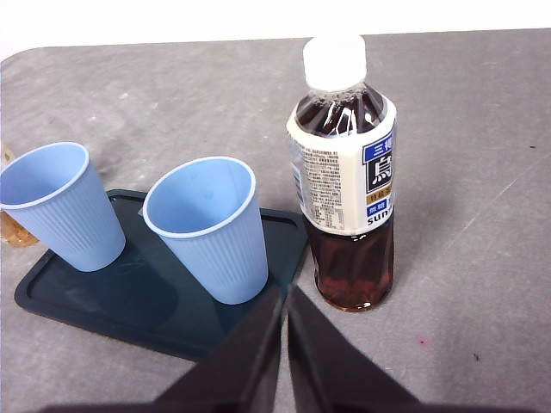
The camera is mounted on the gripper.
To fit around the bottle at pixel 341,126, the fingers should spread 6 cm.
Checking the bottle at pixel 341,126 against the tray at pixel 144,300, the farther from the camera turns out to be the tray.
